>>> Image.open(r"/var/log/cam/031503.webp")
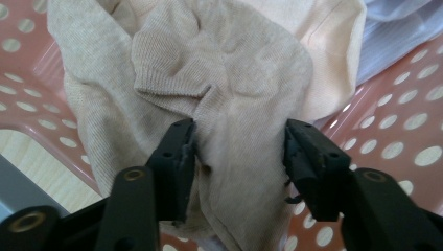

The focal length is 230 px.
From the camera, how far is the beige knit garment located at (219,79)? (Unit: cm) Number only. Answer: 9.7
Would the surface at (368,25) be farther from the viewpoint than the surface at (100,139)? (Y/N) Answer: Y
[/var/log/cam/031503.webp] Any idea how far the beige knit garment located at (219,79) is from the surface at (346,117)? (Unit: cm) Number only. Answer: 8.9
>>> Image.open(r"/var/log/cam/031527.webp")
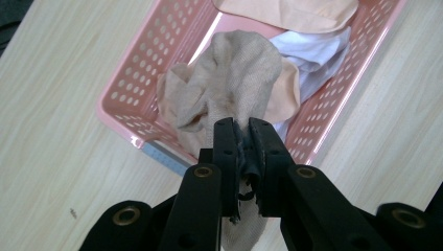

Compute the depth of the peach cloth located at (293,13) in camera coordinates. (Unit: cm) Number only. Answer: 28.5
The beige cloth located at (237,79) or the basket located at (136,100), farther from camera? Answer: basket
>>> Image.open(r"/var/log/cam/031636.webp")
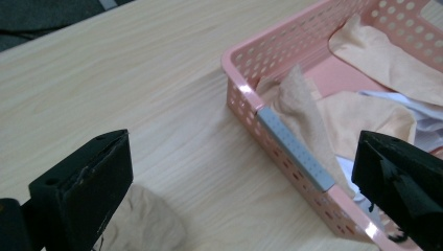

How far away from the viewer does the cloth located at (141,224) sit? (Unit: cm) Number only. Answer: 22.2
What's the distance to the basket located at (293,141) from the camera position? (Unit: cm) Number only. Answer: 17.7
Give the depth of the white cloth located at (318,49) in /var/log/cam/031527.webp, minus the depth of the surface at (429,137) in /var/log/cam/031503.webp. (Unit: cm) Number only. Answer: 17.5
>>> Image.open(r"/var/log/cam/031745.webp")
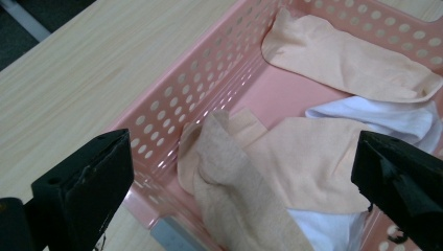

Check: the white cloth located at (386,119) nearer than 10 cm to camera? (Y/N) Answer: N
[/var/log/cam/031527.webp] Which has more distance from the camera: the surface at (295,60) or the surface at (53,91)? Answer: surface at (53,91)
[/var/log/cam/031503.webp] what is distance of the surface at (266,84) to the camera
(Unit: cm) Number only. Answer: 9.6
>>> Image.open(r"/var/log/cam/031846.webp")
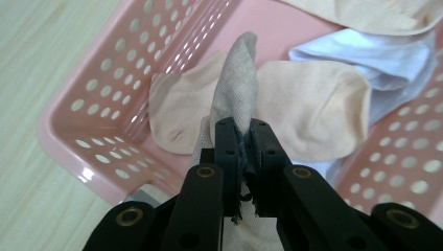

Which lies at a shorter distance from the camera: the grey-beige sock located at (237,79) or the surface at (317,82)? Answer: grey-beige sock located at (237,79)
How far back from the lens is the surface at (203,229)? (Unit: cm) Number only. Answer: 5.1
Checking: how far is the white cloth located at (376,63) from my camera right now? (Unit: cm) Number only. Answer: 17.1
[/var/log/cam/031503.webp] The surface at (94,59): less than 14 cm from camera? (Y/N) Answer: Y
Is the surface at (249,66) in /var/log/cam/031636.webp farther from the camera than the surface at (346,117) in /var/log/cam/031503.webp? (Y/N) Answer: Y
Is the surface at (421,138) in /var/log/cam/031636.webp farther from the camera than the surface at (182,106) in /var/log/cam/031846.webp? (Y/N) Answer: Y
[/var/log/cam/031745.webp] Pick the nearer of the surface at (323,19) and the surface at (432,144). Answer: surface at (432,144)
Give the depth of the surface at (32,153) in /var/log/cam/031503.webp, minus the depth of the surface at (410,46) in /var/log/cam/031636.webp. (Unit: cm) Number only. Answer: -15.9
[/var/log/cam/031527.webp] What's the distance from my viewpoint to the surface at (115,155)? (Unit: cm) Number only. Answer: 31.1
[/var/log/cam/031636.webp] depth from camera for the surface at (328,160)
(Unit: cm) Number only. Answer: 23.1
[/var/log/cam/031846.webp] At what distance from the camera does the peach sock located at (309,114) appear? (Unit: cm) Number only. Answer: 17.9
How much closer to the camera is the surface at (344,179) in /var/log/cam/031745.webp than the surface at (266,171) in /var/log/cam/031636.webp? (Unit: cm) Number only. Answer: 6.4
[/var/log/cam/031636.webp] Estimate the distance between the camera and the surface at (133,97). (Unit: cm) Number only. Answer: 28.0
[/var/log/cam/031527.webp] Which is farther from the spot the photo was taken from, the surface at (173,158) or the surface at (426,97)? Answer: surface at (426,97)
